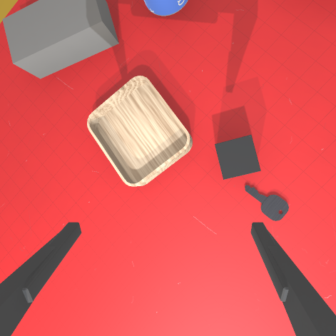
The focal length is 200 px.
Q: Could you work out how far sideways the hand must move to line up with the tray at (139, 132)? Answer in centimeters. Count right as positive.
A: -4.1
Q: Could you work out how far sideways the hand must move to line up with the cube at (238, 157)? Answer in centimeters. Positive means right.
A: 5.4
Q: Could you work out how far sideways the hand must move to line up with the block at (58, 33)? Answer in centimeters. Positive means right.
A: -12.0
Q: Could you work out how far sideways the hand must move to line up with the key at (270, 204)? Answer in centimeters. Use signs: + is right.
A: 9.0
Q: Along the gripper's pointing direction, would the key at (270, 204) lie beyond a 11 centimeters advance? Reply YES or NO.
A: NO.
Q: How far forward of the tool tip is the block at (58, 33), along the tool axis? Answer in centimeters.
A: 16.3
